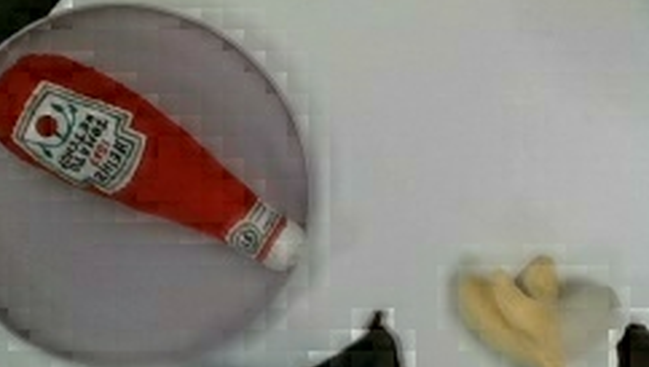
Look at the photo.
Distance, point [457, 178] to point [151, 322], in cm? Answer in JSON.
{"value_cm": 24.0}
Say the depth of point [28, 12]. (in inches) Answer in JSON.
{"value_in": 47.1}
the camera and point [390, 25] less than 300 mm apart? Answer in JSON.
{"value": false}
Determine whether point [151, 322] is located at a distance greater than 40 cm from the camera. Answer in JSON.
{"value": true}
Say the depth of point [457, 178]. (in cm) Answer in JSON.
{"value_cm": 58.5}
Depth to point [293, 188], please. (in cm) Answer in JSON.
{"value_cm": 58.8}
